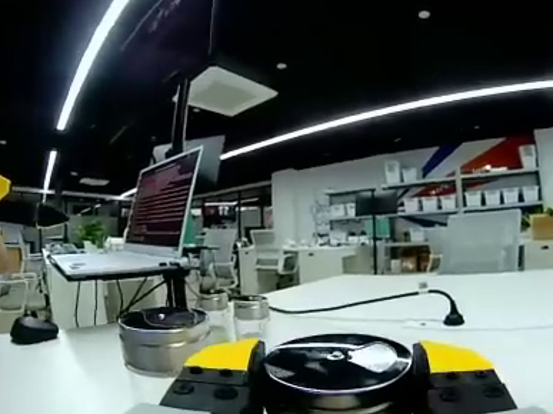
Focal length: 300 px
The camera is separated from point (170,60) by 59.6 cm.
The photo places point (185,261) at a depth of 57.8 cm.
From the look of it, point (382,290) is 79.1 cm from the camera.
In this image, the depth of point (447,197) is roughly 451.3 cm.
Seen from the camera, point (463,377) lies at a depth of 6.3 cm.
The segment joining point (299,149) and point (447,197) has a length of 280.4 cm.
The estimated depth of point (299,149) from the camera is 543.3 cm.
The estimated depth of point (322,284) from the camera is 97.2 cm.
